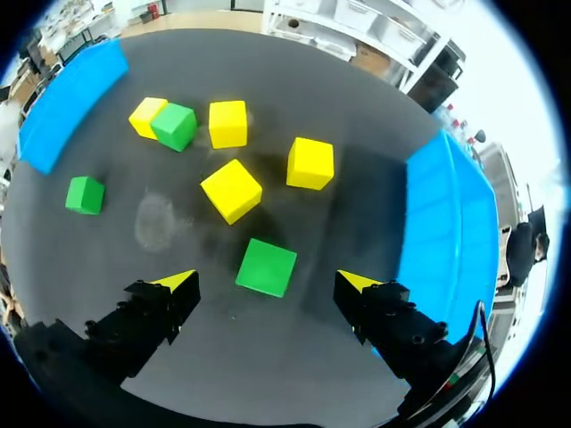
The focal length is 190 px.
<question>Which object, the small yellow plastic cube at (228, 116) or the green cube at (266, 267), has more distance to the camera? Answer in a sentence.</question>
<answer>The small yellow plastic cube, it's more distant.</answer>
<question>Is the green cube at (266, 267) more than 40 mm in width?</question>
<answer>No</answer>
